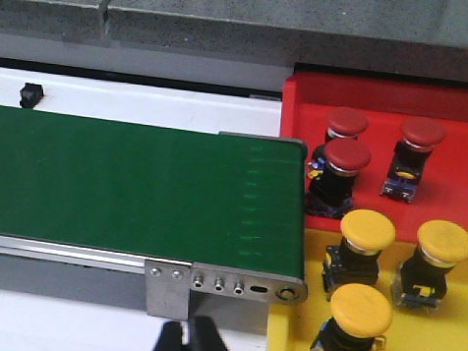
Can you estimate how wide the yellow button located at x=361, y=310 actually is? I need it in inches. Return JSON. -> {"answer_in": 1.4}
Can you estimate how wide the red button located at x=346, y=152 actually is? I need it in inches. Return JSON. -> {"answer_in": 1.4}
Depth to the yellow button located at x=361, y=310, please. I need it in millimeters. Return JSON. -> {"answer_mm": 305}
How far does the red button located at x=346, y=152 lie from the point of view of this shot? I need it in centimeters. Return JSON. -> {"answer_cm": 40.6}
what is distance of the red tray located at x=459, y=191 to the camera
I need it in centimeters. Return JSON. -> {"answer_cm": 48.8}
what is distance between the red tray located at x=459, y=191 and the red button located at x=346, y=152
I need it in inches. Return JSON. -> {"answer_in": 6.5}
